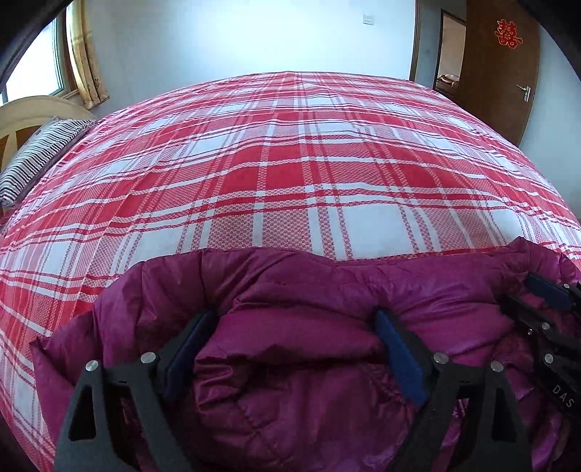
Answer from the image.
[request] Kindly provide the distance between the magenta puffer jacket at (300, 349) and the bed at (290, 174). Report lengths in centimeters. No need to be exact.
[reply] 15
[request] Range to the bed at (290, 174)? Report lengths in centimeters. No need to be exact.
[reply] 19
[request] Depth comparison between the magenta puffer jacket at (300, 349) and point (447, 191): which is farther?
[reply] point (447, 191)
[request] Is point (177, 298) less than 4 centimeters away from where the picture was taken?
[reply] Nope.
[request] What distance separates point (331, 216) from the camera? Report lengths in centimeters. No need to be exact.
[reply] 16
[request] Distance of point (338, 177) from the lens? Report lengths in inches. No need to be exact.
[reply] 7
